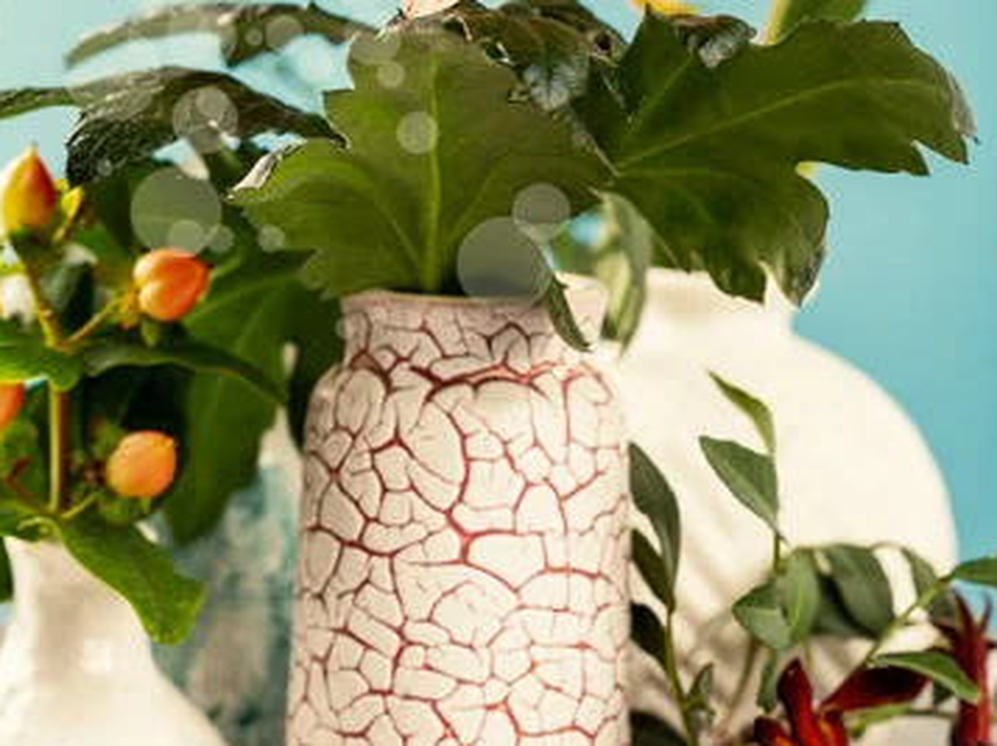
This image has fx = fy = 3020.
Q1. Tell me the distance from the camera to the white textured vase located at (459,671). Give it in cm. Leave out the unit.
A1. 60.0

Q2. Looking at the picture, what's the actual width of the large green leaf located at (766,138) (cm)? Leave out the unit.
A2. 4.9

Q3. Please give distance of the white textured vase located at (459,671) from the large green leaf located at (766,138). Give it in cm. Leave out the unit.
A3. 12.2

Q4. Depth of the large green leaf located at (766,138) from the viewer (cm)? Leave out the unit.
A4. 60.0

